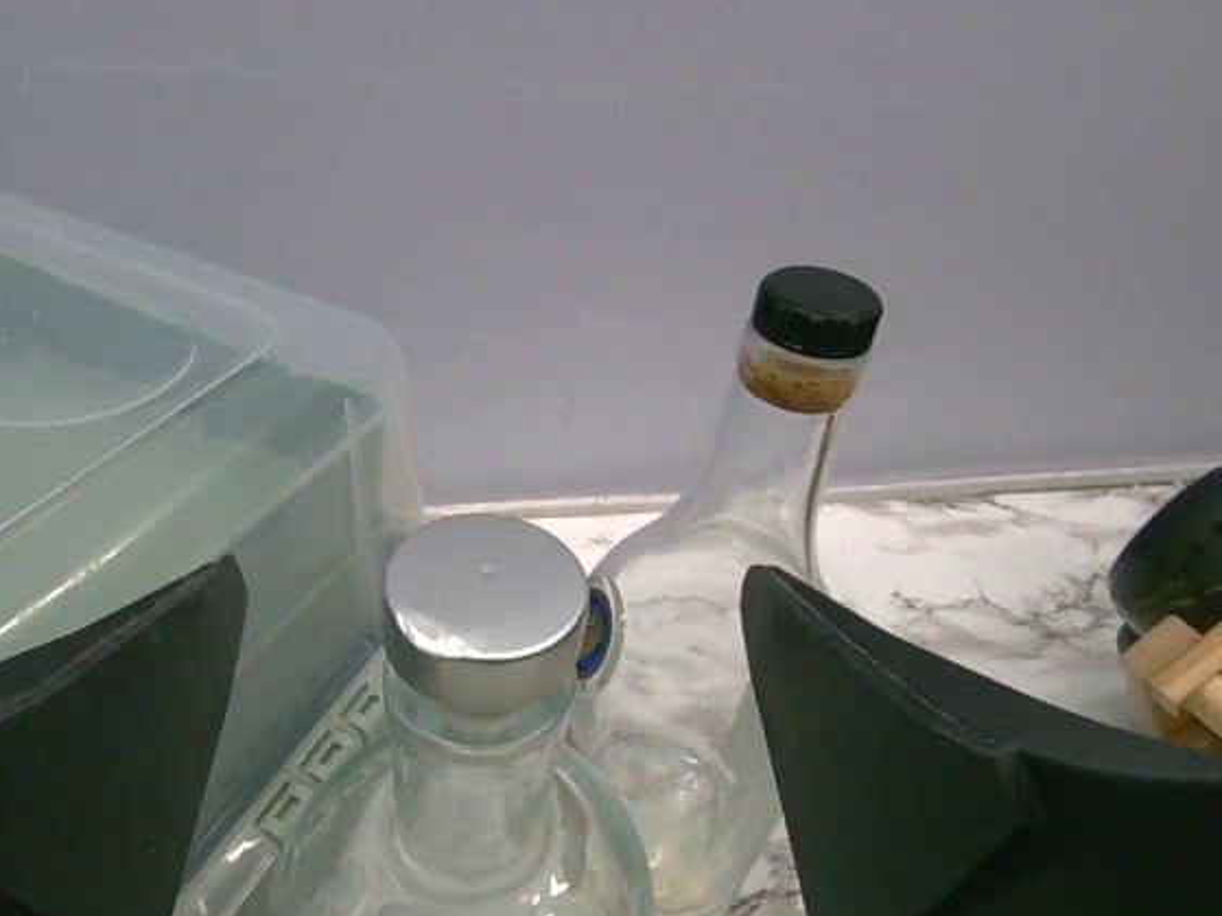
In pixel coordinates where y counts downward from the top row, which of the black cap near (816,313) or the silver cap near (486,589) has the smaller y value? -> The black cap
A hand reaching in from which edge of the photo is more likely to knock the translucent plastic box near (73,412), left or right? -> Left
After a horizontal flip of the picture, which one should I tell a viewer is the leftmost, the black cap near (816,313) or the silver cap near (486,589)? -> The black cap
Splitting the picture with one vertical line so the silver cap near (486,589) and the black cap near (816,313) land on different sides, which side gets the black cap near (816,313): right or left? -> Right
